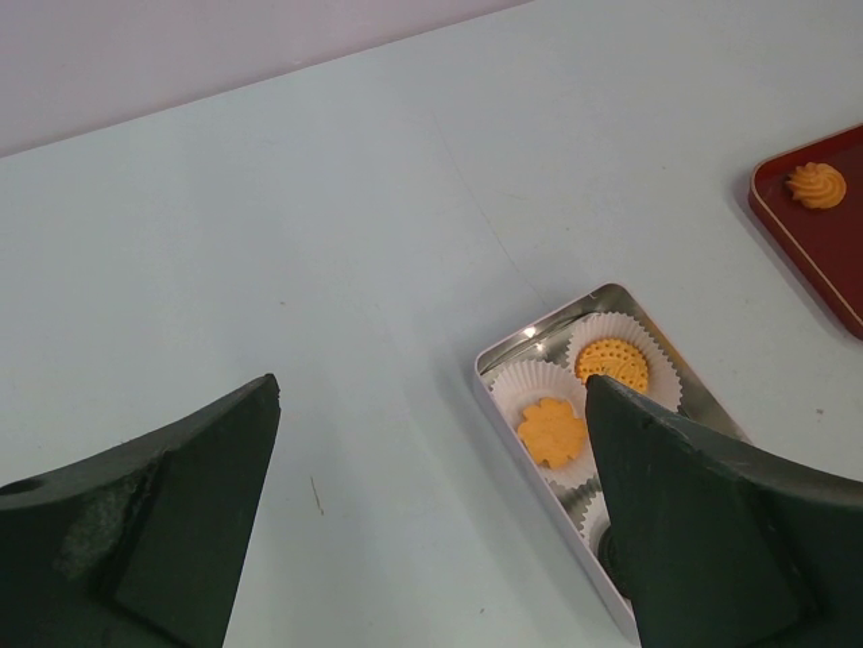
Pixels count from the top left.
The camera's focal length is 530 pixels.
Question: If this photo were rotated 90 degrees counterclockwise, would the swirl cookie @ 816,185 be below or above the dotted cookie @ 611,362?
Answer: above

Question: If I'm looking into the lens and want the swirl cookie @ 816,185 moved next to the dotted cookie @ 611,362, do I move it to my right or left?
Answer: right

